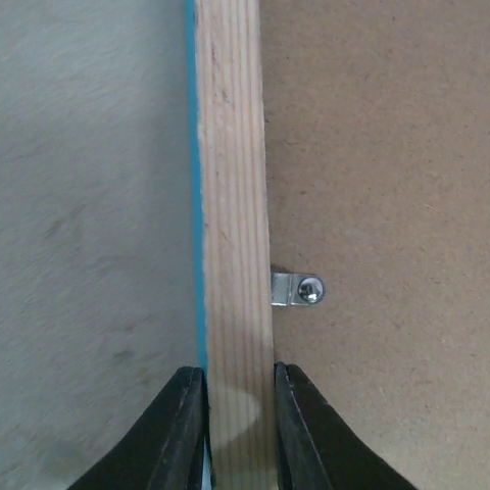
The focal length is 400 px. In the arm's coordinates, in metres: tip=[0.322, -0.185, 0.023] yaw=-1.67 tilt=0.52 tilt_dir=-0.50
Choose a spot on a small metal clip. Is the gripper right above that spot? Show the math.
Small metal clip: at (292, 290)
Where the gripper would land: (239, 387)
Gap right in the image ≈ 0.013 m
Gap up in the image ≈ 0.022 m
Image right, in the arm's axes = (cos(yaw), sin(yaw)) = (cos(-1.67), sin(-1.67)) = (-0.099, -0.995)
Image up, in the arm's axes = (-sin(yaw), cos(yaw)) = (0.995, -0.099)
Move = gap right * image right + gap up * image up = 0.013 * (-0.099, -0.995) + 0.022 * (0.995, -0.099) = (0.021, -0.015) m
New position = tip + move = (0.322, -0.185) + (0.021, -0.015) = (0.343, -0.200) m
Distance to move = sqrt(0.021^2 + (-0.015)^2) = 0.026 m
Lined up (within 0.02 m)? 0.026 >= 0.02, so no
